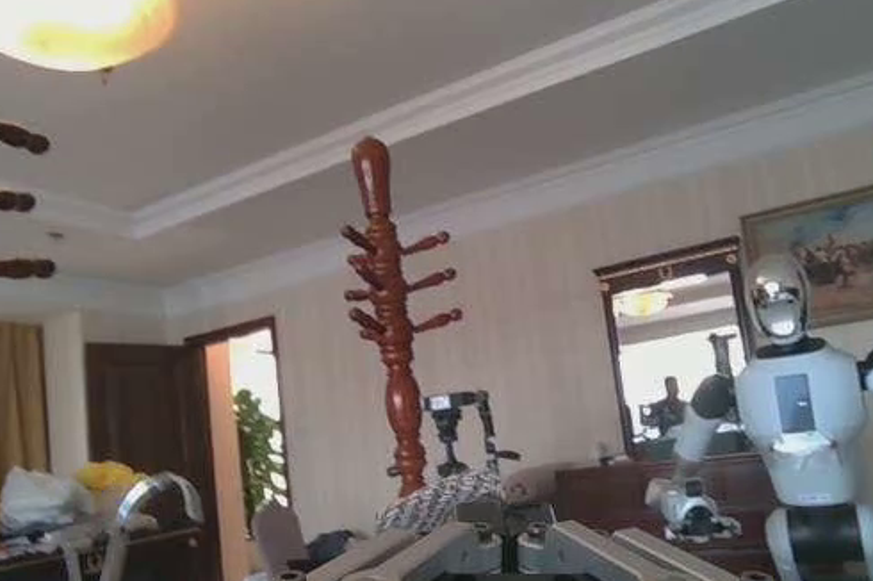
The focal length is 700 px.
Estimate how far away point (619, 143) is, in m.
3.627
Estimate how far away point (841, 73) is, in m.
3.151
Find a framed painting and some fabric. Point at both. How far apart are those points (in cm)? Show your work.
Framed painting: pixel (866, 245), depth: about 316.4 cm
Fabric: pixel (6, 355), depth: about 476.2 cm
Gap across the image: about 500.6 cm
Depth gap = 476.2 - 316.4 = 159.8 cm
Total distance = sqrt(gap across the image^2 + depth gap^2) = sqrt(500.6^2 + 159.8^2) = 525.5 cm
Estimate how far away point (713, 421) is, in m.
1.836
